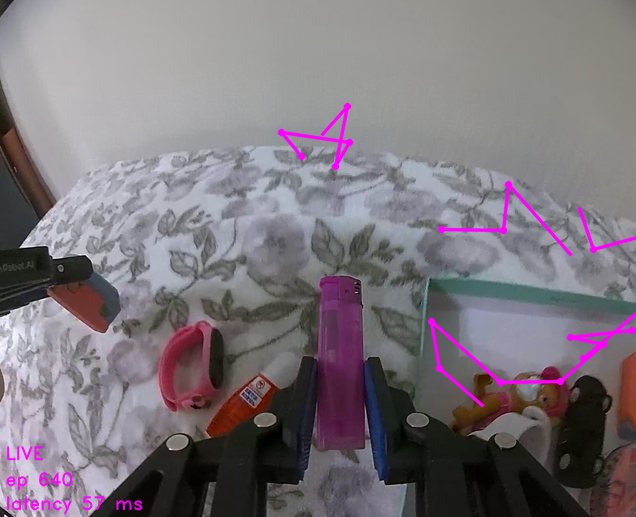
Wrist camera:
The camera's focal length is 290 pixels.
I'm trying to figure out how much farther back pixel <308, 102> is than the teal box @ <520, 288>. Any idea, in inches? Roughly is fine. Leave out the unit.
7
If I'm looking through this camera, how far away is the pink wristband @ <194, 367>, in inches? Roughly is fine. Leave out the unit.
7
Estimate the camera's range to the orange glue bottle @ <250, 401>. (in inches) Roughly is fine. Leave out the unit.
6
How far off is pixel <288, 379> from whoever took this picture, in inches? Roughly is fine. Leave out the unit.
6
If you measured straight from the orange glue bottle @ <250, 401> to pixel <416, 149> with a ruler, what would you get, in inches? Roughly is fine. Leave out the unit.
13
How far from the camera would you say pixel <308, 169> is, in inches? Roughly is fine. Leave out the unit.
13
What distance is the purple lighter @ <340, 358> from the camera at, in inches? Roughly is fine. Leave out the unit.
5
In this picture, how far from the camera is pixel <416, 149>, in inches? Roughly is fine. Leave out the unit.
13
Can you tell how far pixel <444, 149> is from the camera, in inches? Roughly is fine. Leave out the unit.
13
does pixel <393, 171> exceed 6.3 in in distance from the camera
Yes.
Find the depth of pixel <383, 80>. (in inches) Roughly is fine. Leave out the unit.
12
